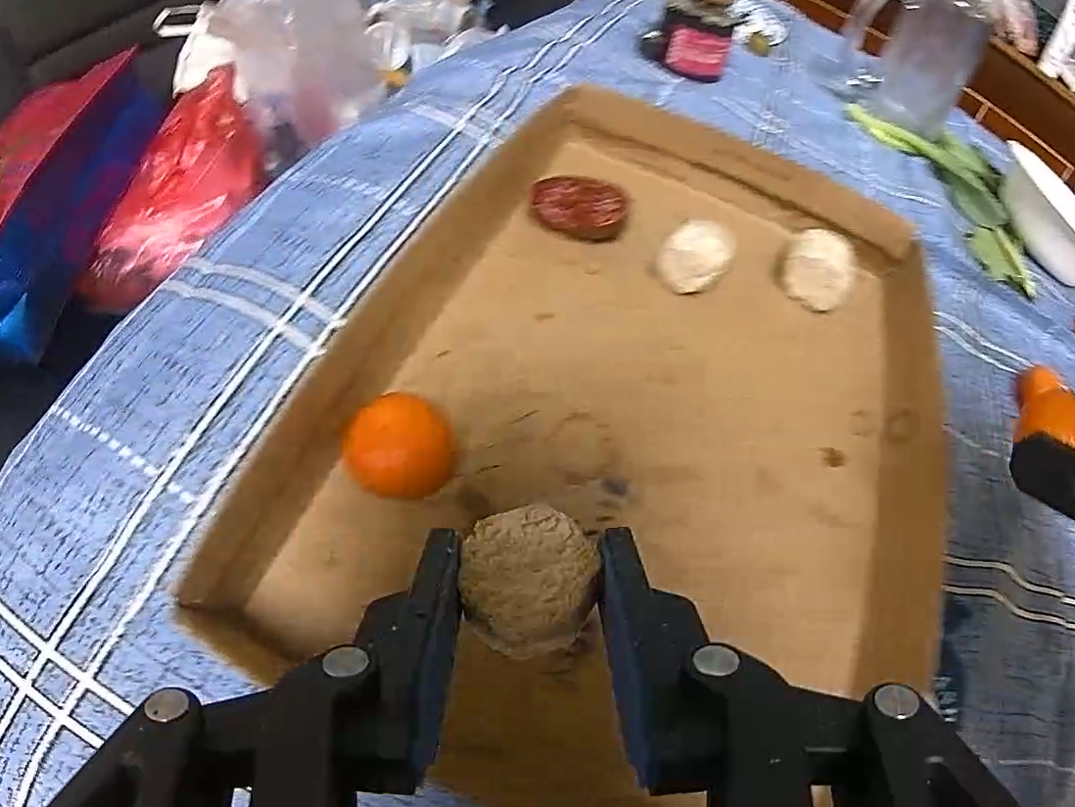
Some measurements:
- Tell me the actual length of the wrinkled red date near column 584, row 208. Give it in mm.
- close to 43 mm
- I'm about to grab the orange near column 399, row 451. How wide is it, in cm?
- It measures about 3.4 cm.
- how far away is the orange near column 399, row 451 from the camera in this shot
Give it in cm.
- That's 17.0 cm.
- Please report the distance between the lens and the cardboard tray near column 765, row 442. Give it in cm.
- It's 21.7 cm away.
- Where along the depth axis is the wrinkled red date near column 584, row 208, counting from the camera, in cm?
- Maybe 24.9 cm.
